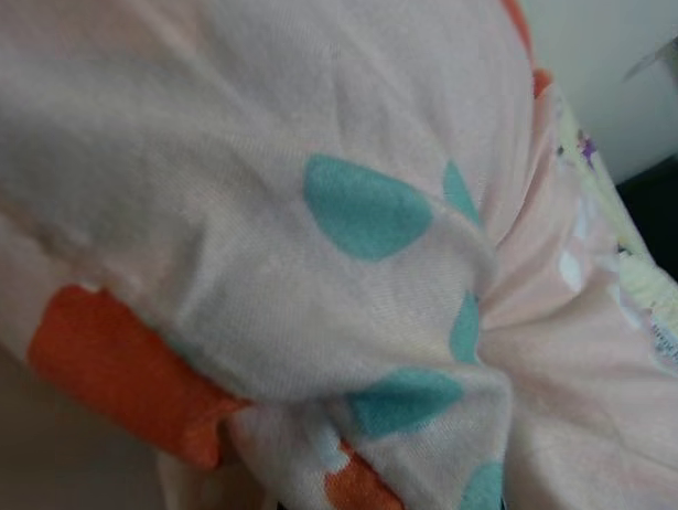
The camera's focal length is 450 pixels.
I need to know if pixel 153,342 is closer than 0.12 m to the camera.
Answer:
yes
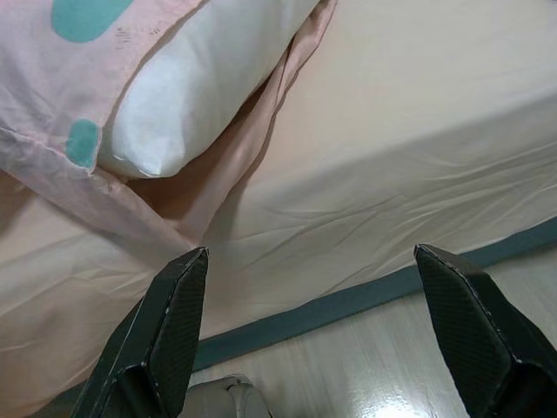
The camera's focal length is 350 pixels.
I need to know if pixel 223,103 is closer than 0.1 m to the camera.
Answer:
no
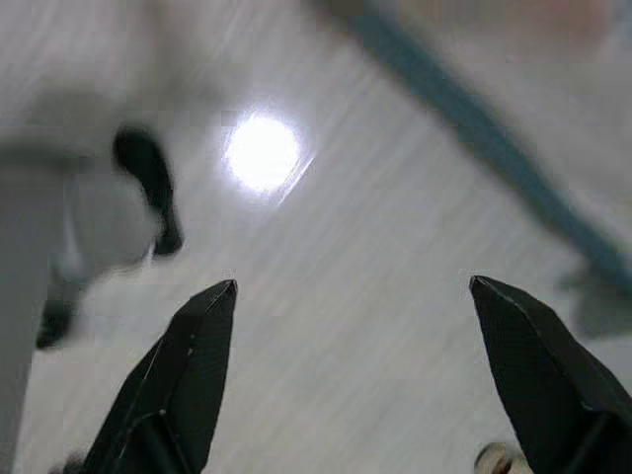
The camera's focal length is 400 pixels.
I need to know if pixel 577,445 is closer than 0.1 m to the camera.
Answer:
yes
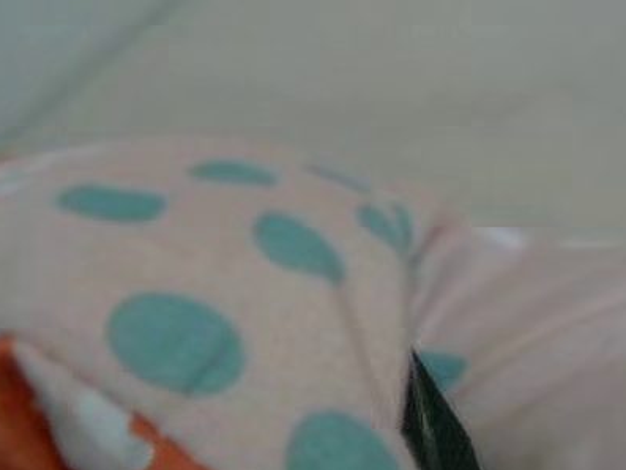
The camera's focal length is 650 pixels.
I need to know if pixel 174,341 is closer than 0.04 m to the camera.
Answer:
no
